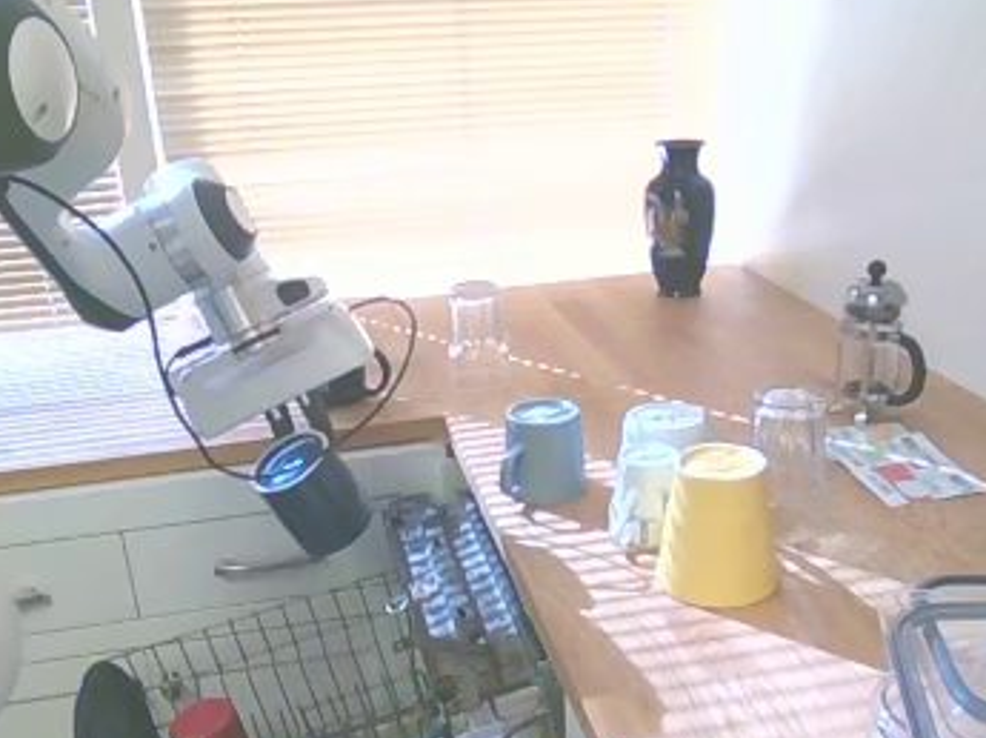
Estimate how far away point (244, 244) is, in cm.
102.5
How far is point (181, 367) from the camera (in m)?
1.138
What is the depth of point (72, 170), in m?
0.808
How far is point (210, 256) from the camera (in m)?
1.004
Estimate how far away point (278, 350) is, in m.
1.120
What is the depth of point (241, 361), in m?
1.123
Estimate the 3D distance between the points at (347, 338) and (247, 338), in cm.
9.9
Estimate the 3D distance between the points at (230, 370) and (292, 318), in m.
0.086
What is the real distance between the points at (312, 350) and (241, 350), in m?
0.070
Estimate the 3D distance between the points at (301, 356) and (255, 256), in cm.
10.8
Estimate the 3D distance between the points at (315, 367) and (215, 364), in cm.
10.2
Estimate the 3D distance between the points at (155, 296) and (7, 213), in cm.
17.7
